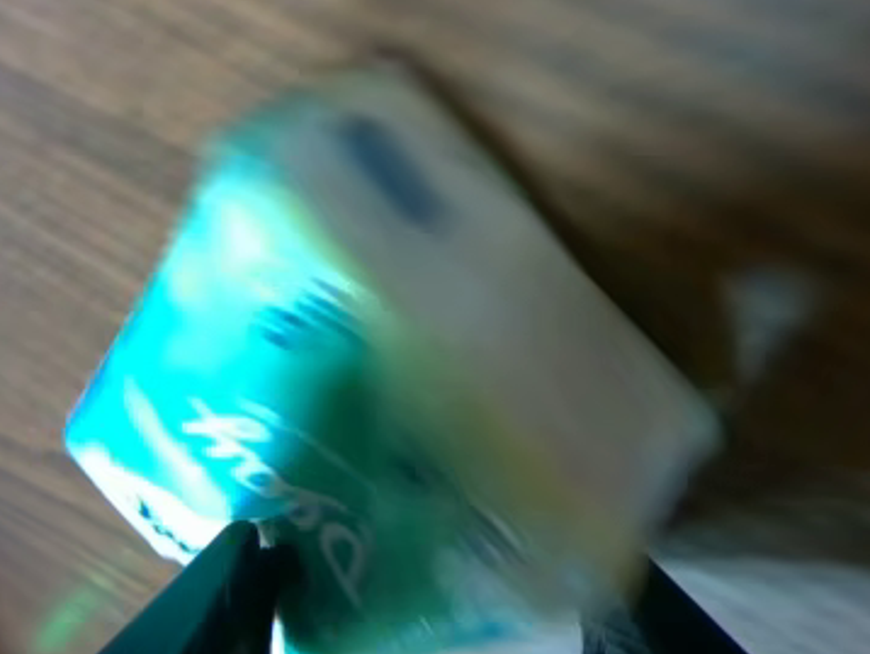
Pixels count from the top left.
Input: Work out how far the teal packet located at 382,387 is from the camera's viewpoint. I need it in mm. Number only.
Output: 75
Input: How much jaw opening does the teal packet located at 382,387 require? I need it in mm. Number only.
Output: 55
